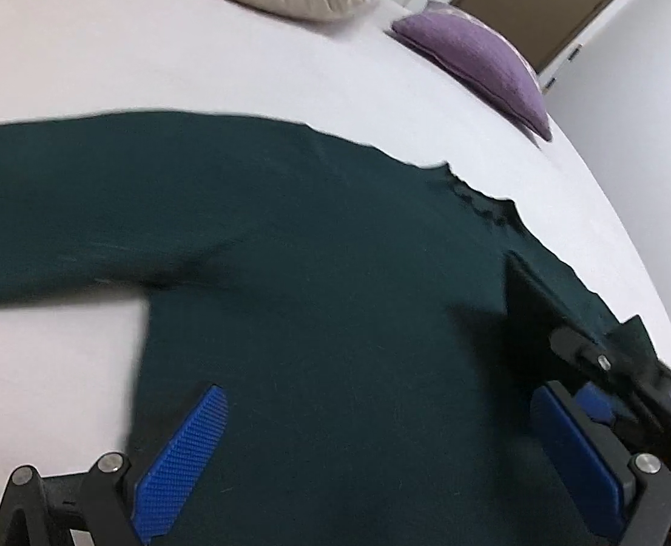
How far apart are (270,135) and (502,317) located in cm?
21.6

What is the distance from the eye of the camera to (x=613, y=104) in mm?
1554

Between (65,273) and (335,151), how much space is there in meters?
0.21

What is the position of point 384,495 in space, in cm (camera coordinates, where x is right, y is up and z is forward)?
(2.0, -10.2, 14.8)

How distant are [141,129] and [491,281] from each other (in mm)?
277

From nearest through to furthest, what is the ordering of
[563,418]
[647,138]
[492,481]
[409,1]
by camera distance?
1. [563,418]
2. [492,481]
3. [647,138]
4. [409,1]

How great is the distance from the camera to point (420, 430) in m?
0.18

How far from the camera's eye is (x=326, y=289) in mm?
199

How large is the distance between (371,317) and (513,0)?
8.510 feet

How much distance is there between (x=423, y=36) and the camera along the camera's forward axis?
0.60m

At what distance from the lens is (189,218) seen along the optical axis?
0.587 ft

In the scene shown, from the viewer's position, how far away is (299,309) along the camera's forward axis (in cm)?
18.4

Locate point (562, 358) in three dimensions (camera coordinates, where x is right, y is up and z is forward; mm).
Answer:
(106, -41, 149)

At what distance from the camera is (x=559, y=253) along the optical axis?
41.7cm

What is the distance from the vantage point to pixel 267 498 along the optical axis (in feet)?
0.42

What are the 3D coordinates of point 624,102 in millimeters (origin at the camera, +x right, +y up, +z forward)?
(1611, 991, 1477)

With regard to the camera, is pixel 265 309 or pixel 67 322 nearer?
pixel 67 322

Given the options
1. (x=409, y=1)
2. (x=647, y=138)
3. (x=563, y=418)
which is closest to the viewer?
(x=563, y=418)

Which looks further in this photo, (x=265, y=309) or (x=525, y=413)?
(x=525, y=413)

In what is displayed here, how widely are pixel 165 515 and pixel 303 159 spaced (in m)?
0.23

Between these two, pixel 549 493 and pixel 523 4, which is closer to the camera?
pixel 549 493

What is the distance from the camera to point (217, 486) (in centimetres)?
12.2

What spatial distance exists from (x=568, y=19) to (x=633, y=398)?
2.79 meters
